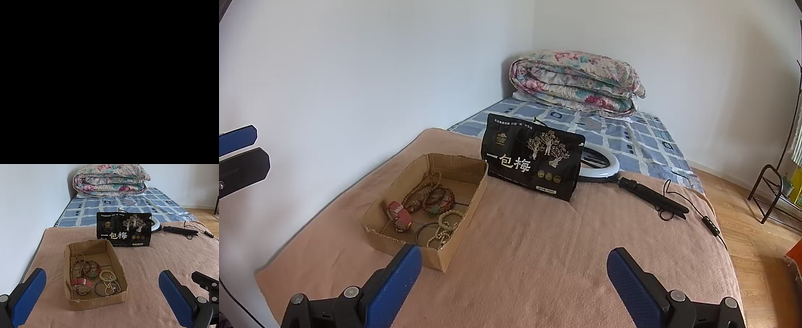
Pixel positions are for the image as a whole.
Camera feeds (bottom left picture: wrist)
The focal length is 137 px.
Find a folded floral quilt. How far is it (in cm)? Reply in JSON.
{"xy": [112, 178], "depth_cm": 121.4}
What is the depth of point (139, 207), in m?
1.036
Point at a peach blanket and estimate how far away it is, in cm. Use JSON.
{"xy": [122, 323], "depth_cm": 30.1}
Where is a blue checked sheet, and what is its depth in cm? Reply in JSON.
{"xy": [122, 206], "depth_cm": 104.9}
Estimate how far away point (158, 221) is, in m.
0.720
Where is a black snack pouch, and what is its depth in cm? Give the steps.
Pixel: (123, 229)
Edge pixels: (96, 228), (151, 229)
Size in the image = √((151 − 96)² + (229 − 228)²) = 55 px
True size ≈ 23.4 cm
Depth = focal length × true size / size in the image = 137 × 23.4 / 55 = 58.3 cm
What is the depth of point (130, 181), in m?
1.224
